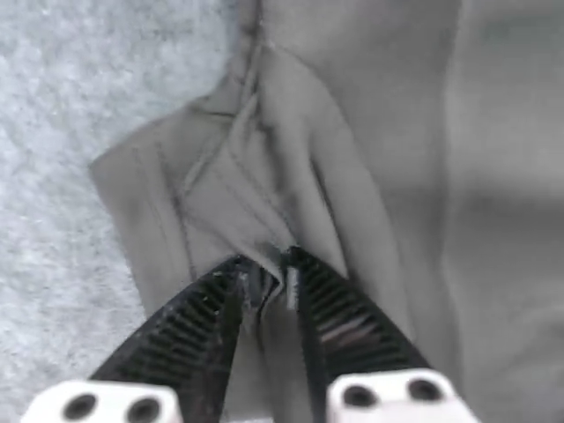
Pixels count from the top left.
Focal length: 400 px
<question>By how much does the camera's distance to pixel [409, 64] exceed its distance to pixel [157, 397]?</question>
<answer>2.6 centimetres</answer>
